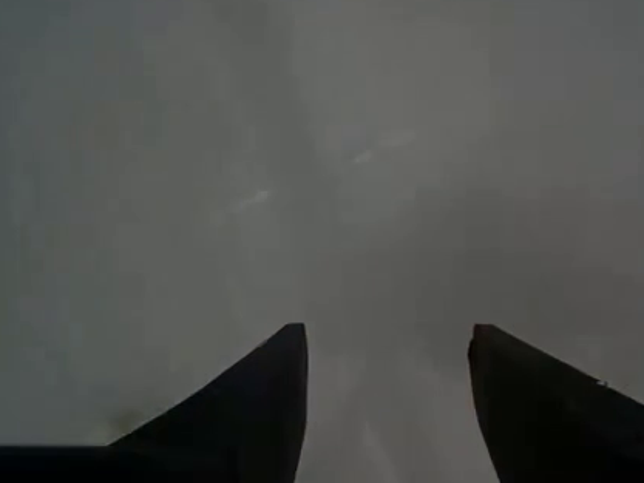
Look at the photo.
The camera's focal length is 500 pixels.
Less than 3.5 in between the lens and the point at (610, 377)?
No
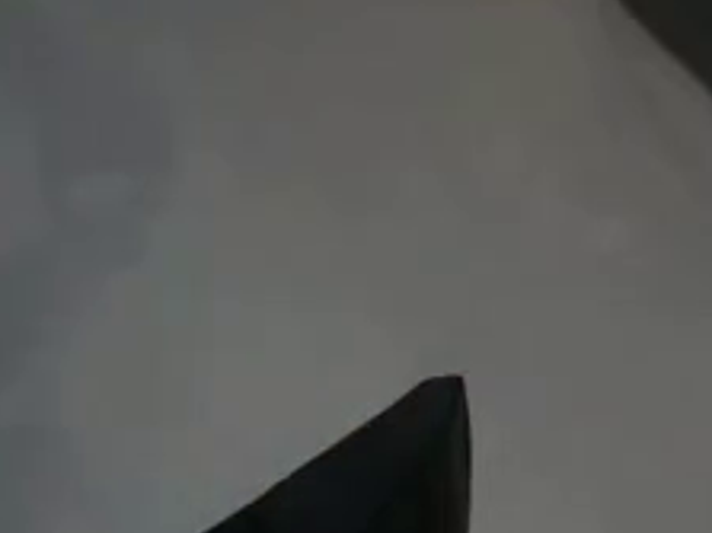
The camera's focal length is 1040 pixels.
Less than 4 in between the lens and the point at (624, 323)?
No
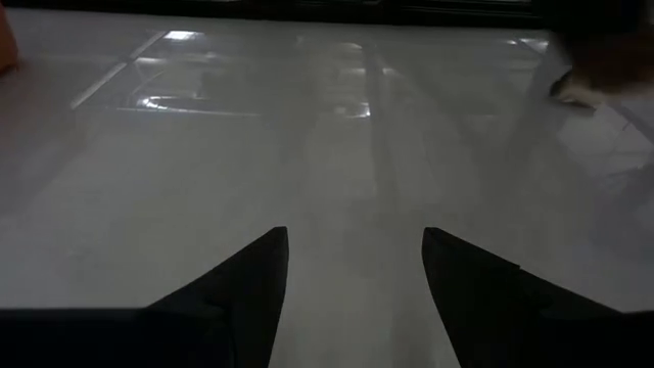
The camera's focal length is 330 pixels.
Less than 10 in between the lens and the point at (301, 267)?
Yes
